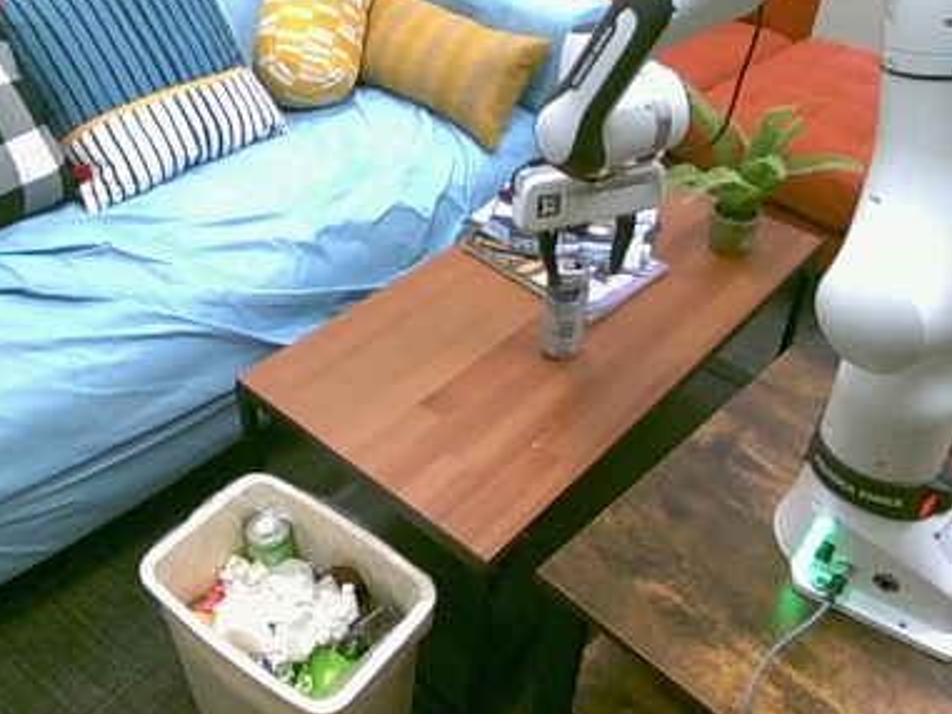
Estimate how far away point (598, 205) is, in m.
1.25
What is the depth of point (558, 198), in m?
1.23
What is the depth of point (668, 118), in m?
1.07
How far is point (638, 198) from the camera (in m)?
1.26
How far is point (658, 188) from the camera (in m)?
1.26
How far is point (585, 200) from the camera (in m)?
1.24
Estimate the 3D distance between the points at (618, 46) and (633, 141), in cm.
13.9
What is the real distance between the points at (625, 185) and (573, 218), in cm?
7.8
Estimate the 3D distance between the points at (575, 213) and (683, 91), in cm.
22.6
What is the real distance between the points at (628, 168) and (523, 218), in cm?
14.1
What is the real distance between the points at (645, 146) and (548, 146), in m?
0.11
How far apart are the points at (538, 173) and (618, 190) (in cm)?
11.0
